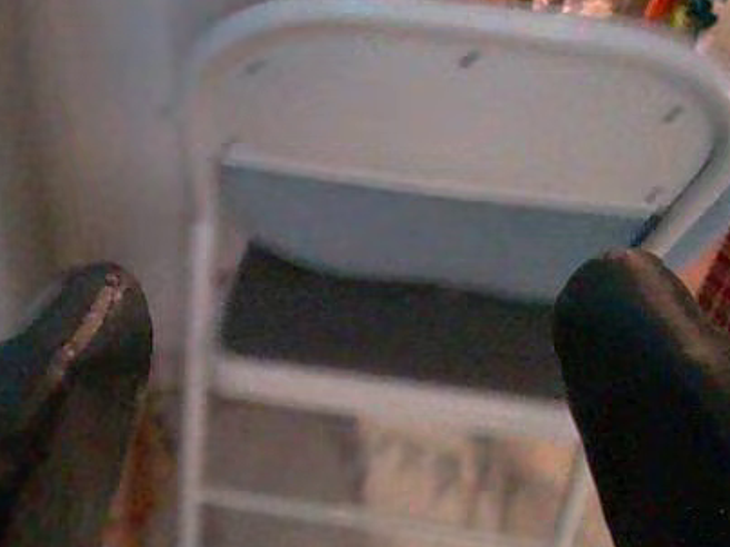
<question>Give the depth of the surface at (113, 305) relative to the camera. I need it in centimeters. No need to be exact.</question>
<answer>approx. 9 centimeters</answer>
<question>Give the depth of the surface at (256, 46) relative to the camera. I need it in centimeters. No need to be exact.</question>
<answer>approx. 48 centimeters</answer>
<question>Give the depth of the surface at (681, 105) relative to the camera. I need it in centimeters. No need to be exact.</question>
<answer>approx. 51 centimeters</answer>
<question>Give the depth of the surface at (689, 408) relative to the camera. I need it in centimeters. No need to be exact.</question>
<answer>approx. 8 centimeters</answer>
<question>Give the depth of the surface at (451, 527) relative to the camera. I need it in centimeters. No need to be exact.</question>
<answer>approx. 101 centimeters</answer>
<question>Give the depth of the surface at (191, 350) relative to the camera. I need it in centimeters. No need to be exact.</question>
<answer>approx. 68 centimeters</answer>
